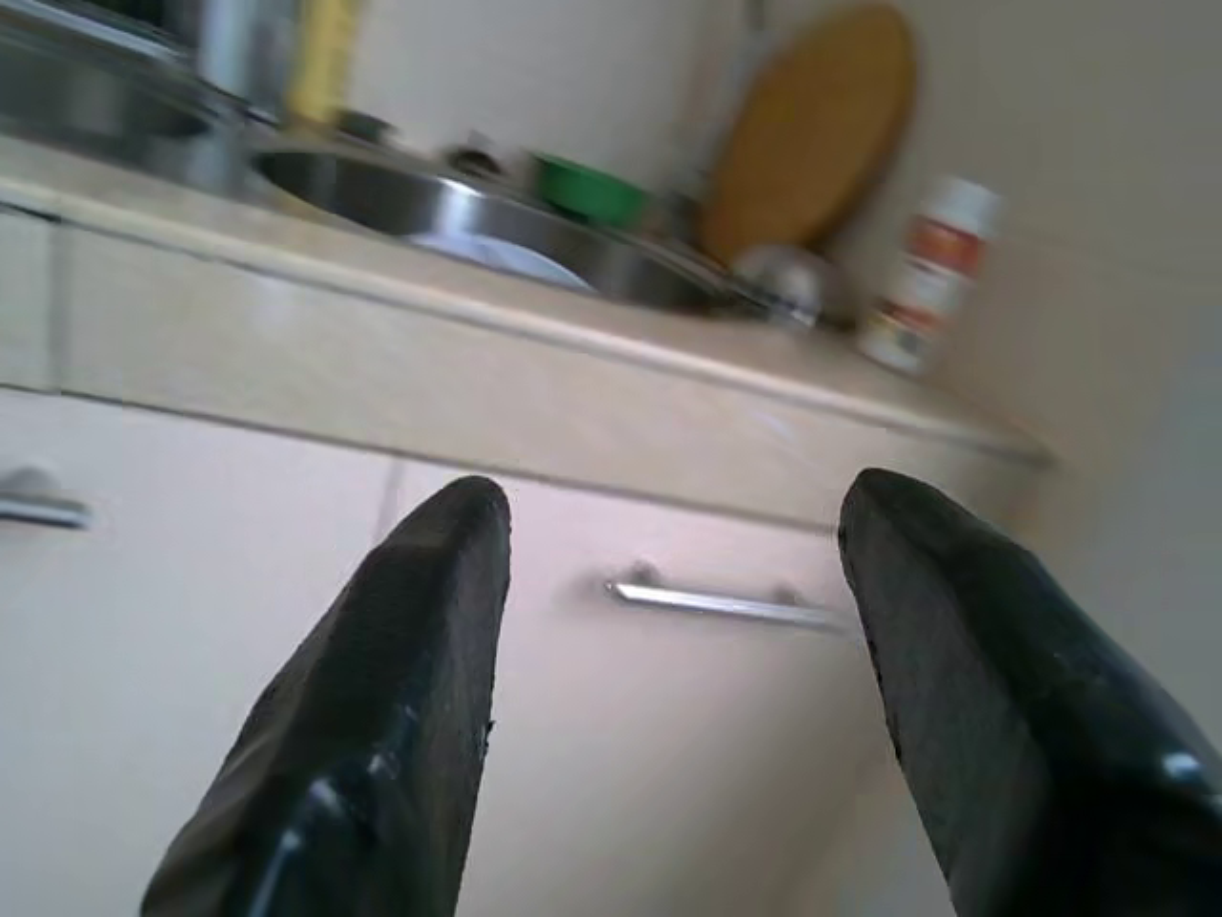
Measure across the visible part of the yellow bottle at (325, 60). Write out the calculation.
True size ≈ 5.2 cm
Edges: (296, 57), (349, 64)
Apparent size = √((349 − 296)² + (64 − 57)²) = 53 px
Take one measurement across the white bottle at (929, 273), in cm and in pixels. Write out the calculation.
True size ≈ 5.3 cm
Edges: (900, 260), (967, 292)
Apparent size = √((967 − 900)² + (292 − 260)²) = 74 px
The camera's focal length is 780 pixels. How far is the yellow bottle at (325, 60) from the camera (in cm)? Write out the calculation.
Distance = focal length × true size / apparent size = 780 × 5.2 / 53 = 76.5 cm
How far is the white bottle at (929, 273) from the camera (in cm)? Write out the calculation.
Distance = focal length × true size / apparent size = 780 × 5.3 / 74 = 55.9 cm
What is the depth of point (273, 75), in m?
0.745
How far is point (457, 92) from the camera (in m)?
0.853
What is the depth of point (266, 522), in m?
0.388
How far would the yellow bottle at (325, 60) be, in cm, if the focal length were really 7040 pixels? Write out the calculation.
Distance = focal length × true size / apparent size = 7040 × 5.2 / 53 = 690.7 cm
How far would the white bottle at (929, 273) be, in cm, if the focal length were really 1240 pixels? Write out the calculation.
Distance = focal length × true size / apparent size = 1240 × 5.3 / 74 = 88.8 cm
